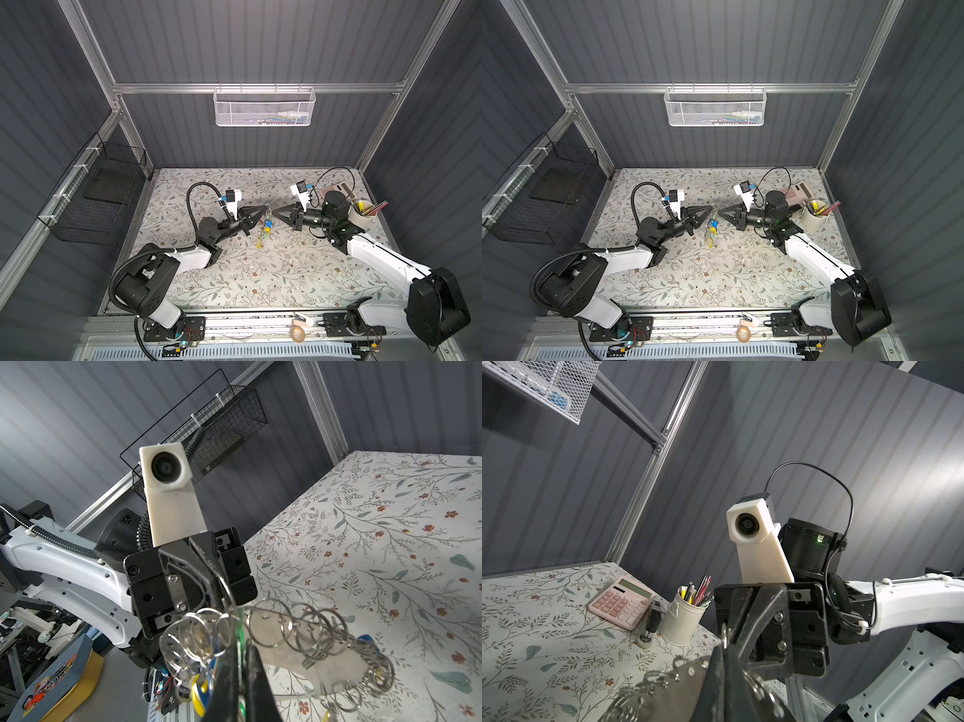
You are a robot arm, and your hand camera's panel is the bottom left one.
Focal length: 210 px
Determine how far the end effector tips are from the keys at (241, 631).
Roughly 1.1 cm.
